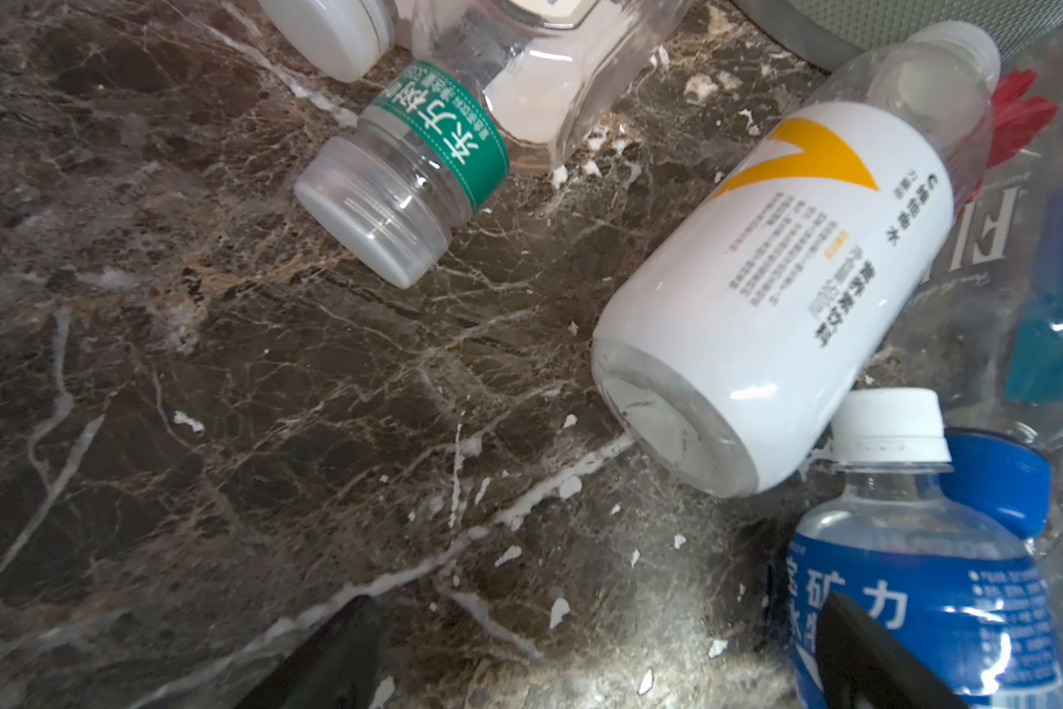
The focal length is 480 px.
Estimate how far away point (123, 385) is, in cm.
14.7
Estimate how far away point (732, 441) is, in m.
0.112
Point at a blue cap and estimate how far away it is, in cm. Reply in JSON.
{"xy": [998, 479], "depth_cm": 14.5}
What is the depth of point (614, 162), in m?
0.195
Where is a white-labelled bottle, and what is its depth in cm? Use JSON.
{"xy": [739, 332], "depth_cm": 11.2}
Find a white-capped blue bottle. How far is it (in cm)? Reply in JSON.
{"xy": [941, 575], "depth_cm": 11.8}
